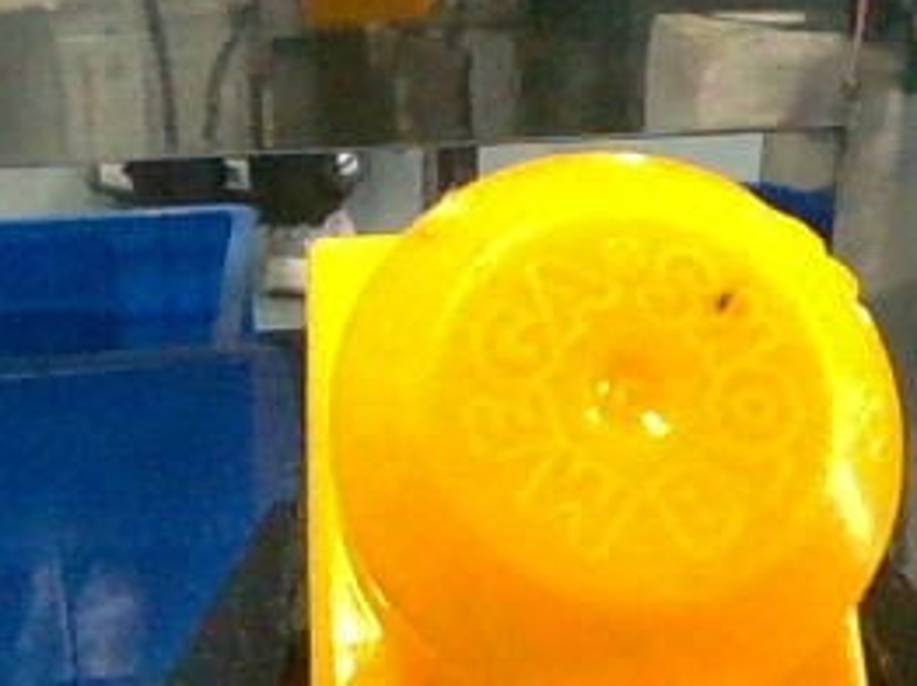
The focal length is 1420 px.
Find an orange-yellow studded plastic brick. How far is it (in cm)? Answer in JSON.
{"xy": [607, 463], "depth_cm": 6.4}
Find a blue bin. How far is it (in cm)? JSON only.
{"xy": [141, 278], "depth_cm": 108.7}
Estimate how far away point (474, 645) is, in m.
0.067
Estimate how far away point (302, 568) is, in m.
0.082
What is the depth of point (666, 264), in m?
0.067
